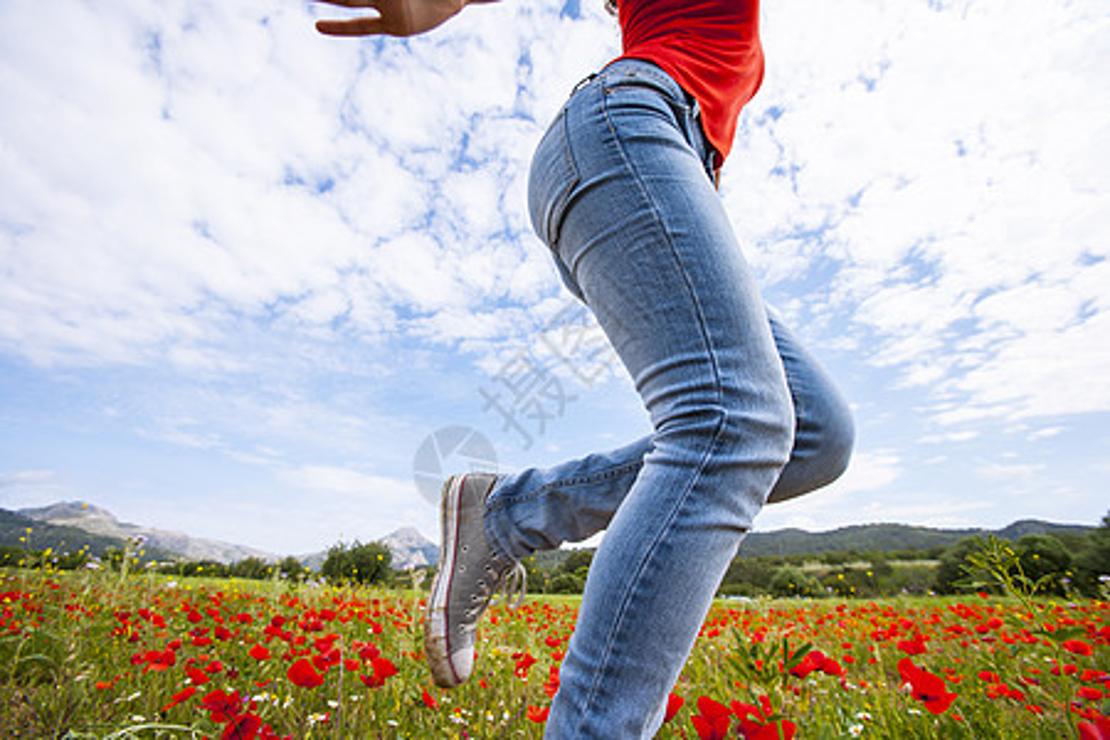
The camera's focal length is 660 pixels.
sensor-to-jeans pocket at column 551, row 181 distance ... 62.6 cm
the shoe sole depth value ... 81.0 cm
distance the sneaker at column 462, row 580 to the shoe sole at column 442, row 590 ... 2.7 cm
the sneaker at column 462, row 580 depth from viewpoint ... 81.0 cm
